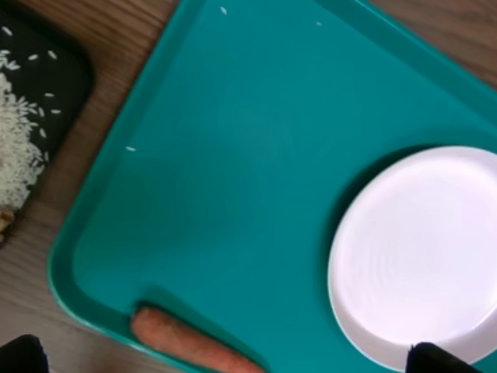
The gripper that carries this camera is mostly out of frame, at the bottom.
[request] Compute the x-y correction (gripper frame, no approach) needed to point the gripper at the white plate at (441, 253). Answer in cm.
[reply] right: 17.6 cm, then down: 11.8 cm
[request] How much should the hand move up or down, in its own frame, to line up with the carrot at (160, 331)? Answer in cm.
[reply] down: 14.7 cm
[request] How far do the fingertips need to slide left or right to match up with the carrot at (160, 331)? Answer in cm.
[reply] left: 4.8 cm
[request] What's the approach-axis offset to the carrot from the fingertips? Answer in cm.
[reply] 17.2 cm
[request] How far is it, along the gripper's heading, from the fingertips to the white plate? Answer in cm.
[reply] 23.0 cm
